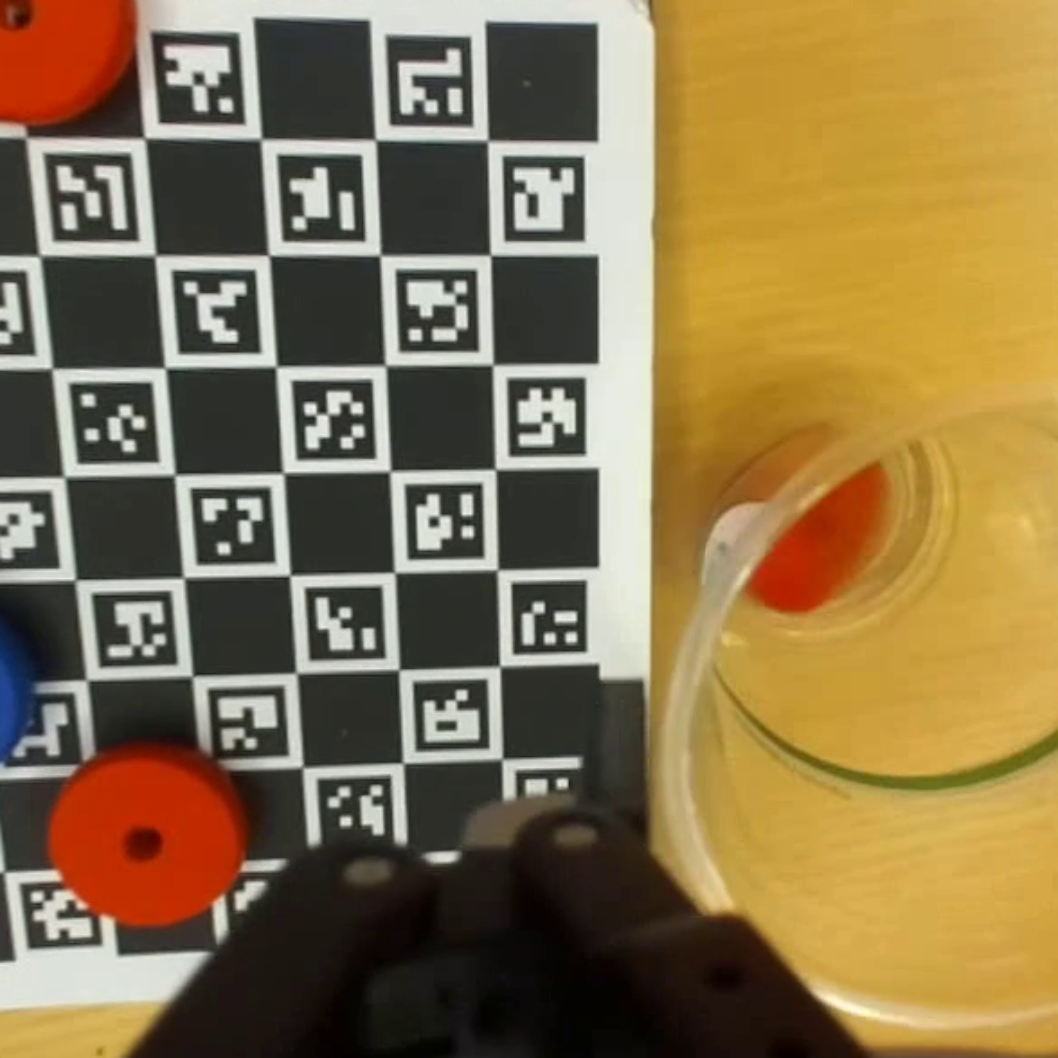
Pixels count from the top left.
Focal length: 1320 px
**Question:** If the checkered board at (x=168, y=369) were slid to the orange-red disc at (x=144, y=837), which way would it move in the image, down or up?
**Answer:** down

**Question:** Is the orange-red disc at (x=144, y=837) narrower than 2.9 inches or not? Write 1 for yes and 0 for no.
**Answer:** 1

